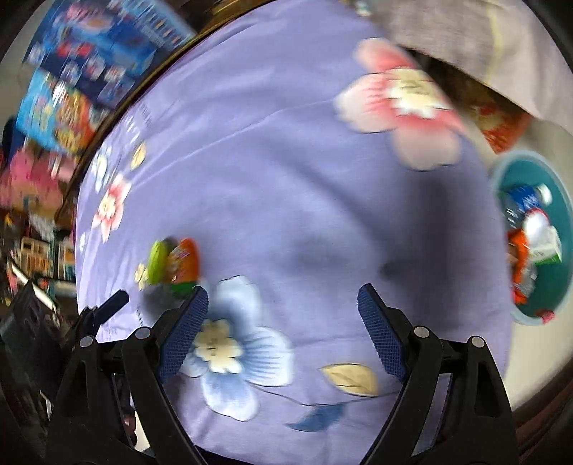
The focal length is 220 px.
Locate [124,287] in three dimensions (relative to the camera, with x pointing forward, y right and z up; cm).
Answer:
(28.1, -25.8, -9.3)

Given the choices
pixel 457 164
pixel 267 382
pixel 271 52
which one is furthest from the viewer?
pixel 271 52

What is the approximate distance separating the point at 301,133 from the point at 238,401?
0.281m

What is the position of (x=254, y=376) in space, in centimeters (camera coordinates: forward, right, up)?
(17.4, -2.7, -13.9)

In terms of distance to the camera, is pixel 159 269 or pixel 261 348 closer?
pixel 261 348

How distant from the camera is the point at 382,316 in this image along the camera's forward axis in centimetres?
8.3

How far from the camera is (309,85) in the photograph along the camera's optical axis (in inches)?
8.06

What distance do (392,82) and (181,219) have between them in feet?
0.908

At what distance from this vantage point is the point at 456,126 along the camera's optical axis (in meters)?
0.128

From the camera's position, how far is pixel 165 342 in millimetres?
67

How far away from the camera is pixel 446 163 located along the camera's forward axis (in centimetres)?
13.4

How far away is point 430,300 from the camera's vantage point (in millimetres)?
128

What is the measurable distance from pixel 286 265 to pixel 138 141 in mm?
418

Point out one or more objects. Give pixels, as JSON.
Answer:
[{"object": "bottle", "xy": [524, 204]}]

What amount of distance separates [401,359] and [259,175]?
0.195 meters

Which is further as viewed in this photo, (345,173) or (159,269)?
(159,269)

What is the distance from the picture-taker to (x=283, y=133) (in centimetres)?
21.0

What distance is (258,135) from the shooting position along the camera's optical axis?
0.224m
